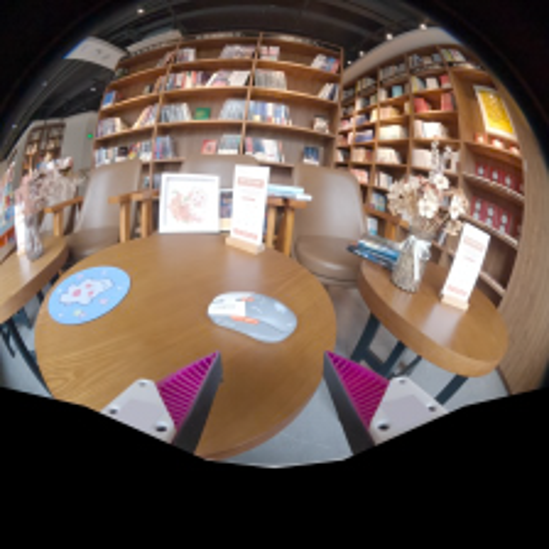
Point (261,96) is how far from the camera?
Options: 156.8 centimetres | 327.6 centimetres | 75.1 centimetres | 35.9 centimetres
156.8 centimetres
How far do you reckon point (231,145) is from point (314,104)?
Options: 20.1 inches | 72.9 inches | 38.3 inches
38.3 inches
